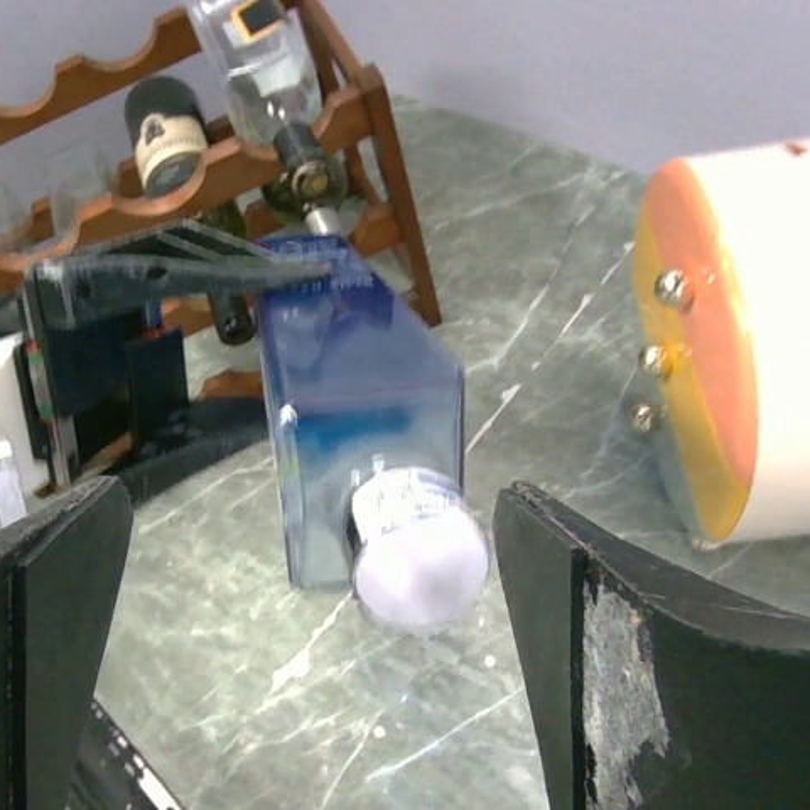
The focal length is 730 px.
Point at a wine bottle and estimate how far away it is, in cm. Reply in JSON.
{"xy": [161, 105], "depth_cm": 65.9}
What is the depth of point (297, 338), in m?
0.26
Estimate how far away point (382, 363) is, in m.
0.23
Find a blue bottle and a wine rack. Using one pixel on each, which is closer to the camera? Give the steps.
Blue bottle: pixel (365, 383), depth ≈ 20.9 cm
Wine rack: pixel (240, 167), depth ≈ 50.5 cm
Depths: 20.9 < 50.5
Closer to the camera: blue bottle
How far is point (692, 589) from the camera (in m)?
0.09
